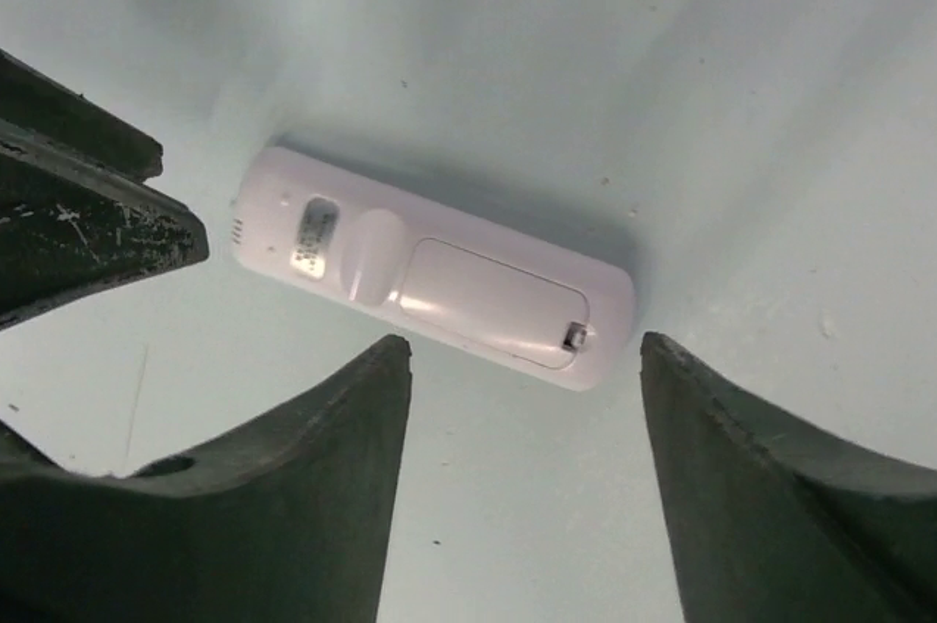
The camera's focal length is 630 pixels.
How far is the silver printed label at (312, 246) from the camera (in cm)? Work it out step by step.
Real span ≈ 2.6 cm
Opposite edges: (306, 273), (324, 199)
Apparent span = √((324 − 306)² + (273 − 199)²) = 76 px
Distance = focal length × real span / apparent span = 630 × 2.6 / 76 = 21.6 cm
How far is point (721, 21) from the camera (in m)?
0.202
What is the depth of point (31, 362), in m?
0.257
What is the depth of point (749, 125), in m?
0.207
